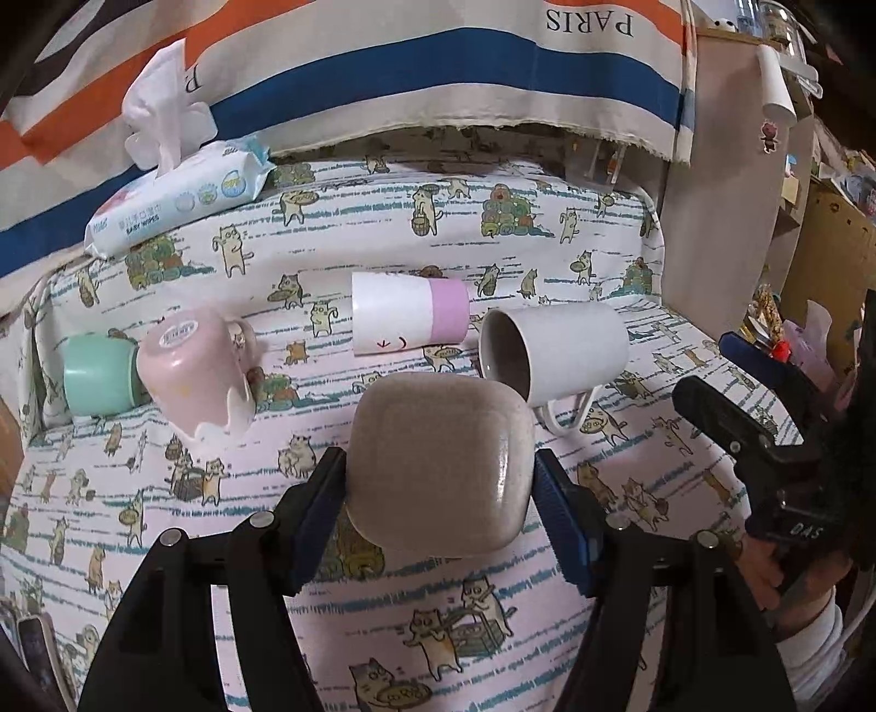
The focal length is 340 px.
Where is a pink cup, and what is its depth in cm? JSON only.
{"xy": [191, 378], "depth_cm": 18.5}
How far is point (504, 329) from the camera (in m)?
0.28
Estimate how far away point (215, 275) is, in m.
0.27
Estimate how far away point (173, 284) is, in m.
0.26
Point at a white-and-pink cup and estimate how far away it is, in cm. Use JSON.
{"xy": [408, 320], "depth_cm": 29.1}
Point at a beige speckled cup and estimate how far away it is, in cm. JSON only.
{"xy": [441, 460], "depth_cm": 9.6}
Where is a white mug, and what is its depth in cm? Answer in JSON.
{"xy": [553, 350], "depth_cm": 22.4}
